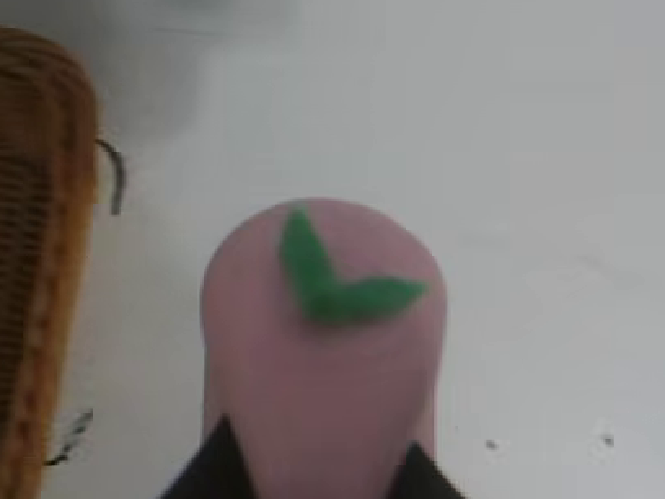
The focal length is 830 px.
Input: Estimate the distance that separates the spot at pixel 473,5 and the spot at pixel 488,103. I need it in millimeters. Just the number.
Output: 41
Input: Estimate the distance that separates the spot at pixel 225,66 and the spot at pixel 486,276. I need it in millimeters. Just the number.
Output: 135
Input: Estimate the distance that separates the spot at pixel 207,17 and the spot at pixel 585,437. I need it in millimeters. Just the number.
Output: 223
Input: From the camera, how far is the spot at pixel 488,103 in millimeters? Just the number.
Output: 338
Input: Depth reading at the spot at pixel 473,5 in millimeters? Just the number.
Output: 341
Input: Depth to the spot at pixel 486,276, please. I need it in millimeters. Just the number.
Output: 332
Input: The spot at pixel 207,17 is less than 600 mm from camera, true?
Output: yes
